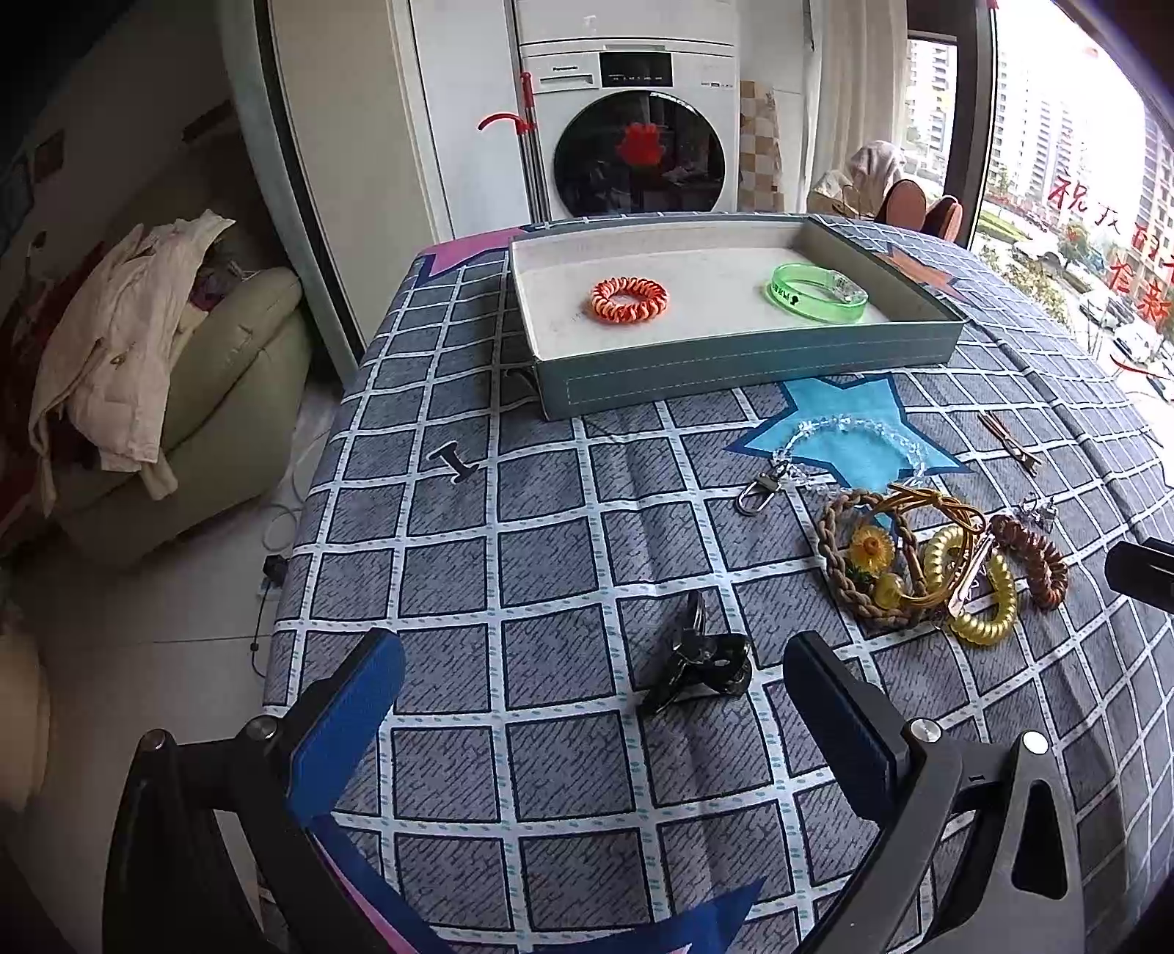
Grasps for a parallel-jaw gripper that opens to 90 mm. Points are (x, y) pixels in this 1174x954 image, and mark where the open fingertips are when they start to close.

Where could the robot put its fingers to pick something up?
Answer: [[641, 641], [775, 691]]

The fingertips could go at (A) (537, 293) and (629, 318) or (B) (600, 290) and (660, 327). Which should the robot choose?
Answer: B

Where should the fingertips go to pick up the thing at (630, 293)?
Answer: [[577, 310], [682, 305]]

